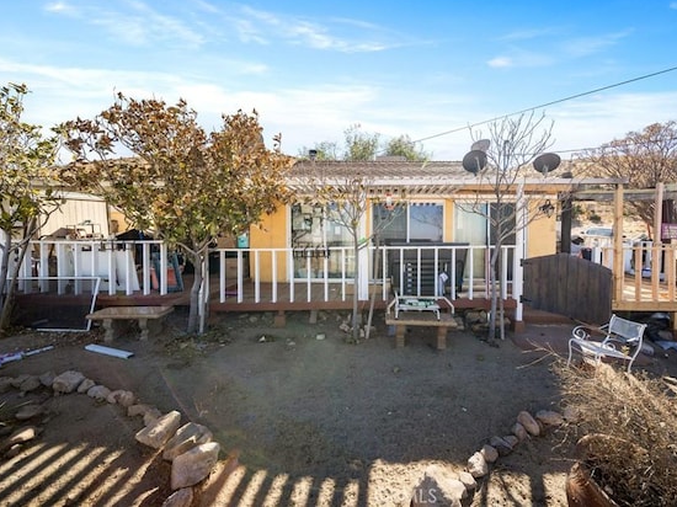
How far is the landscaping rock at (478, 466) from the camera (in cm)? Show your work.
Endpoints: (472, 455), (483, 476)
Real span: about 19.6 cm
Span in pixels = sqrt((483 - 472)^2 + (476 - 455)^2) = 24 px
Focal length: about 390 px
Distance = focal length * real span / span in pixels = 390 * 19.6 / 24 = 318.5 cm
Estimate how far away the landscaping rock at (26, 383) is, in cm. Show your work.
Endpoints: (12, 385), (40, 381)
Real span: about 32.3 cm
Span in pixels = sqrt((40 - 12)^2 + (385 - 381)^2) = 28 px
Distance = focal length * real span / span in pixels = 390 * 32.3 / 28 = 449.9 cm
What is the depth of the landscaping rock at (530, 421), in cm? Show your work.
Endpoints: (519, 412), (539, 434)
Real span: about 29.1 cm
Span in pixels = sqrt((539 - 519)^2 + (434 - 412)^2) = 30 px
Distance = focal length * real span / span in pixels = 390 * 29.1 / 30 = 378.3 cm
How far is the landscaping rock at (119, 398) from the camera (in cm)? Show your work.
Endpoints: (105, 397), (135, 402)
Real span: about 32.0 cm
Span in pixels = sqrt((135 - 105)^2 + (402 - 397)^2) = 30 px
Distance = focal length * real span / span in pixels = 390 * 32.0 / 30 = 416.0 cm
